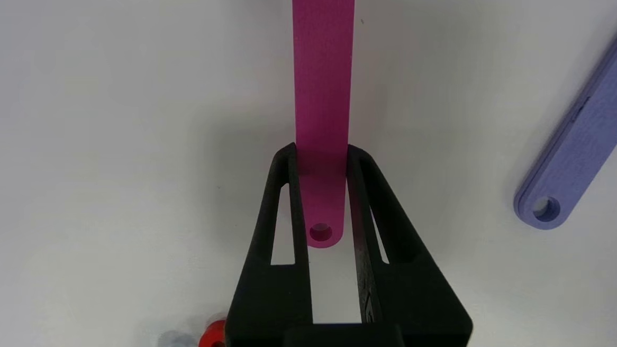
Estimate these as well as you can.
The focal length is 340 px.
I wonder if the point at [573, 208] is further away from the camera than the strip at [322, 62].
yes
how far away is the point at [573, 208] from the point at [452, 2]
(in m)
about 0.098m
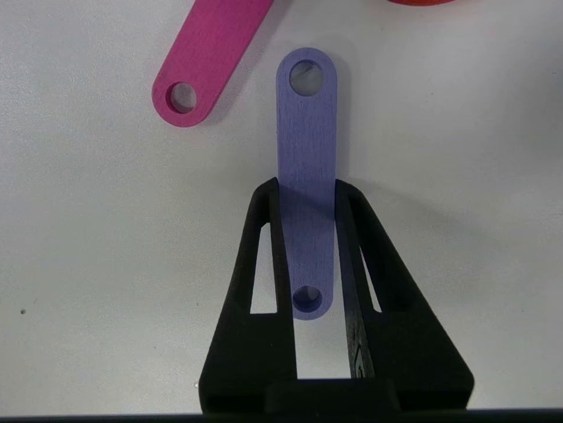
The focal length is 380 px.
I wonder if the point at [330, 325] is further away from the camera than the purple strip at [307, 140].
yes
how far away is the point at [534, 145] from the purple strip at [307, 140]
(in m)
about 0.073m
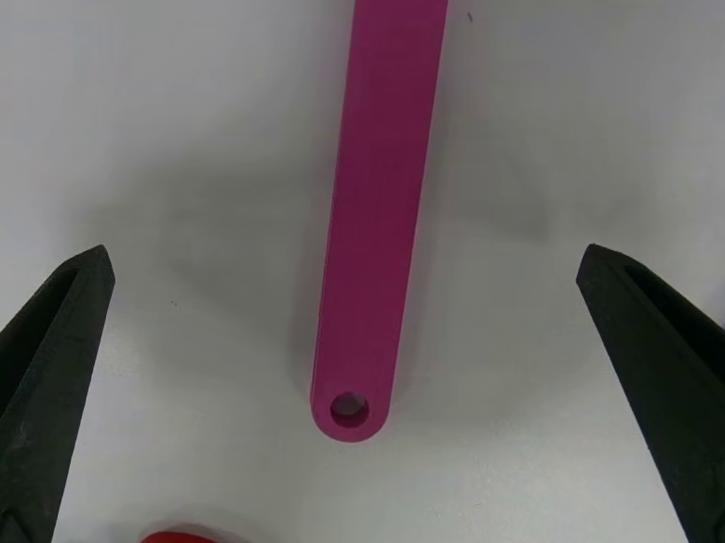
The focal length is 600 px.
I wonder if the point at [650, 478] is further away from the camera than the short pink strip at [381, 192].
yes
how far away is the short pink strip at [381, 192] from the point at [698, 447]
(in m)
about 0.071m
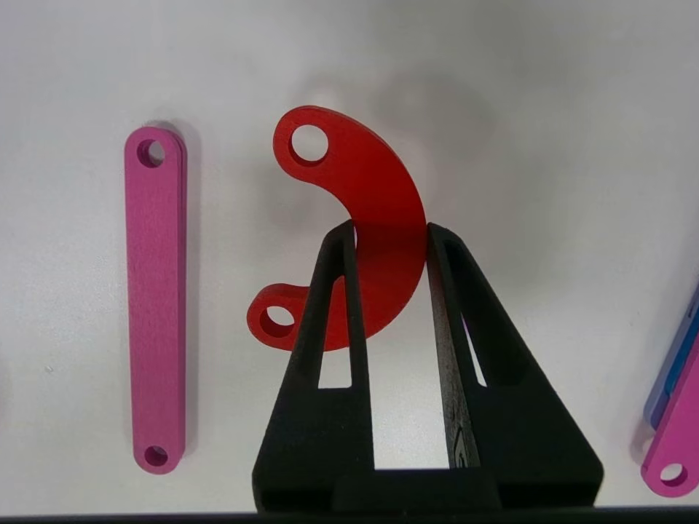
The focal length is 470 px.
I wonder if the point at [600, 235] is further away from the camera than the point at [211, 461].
no
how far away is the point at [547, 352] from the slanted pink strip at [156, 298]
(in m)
about 0.140m
